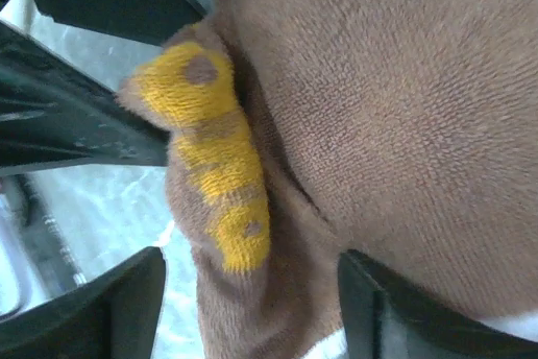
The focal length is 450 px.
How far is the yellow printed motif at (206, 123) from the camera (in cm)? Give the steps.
Actual size ~ 6.8 cm
Opposite edges: (170, 47), (268, 252)
Apparent size = sqrt((268 - 170)**2 + (252 - 47)**2) = 227 px
Distance from the camera = focal length * actual size / apparent size = 450 * 6.8 / 227 = 13.5 cm
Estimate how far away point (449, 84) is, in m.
0.116
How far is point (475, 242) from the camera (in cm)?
12.4
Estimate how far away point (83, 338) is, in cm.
8.5
